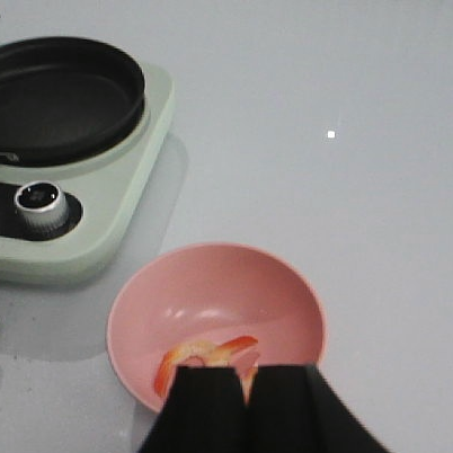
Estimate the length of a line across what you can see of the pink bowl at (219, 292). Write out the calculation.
Real size ≈ 13.2 cm
Edge pixels: (108, 348), (310, 286)
Size in the image = √((310 − 108)² + (348 − 286)²) = 211 px
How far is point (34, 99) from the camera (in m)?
0.48
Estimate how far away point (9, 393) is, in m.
0.37
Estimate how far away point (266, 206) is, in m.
0.49
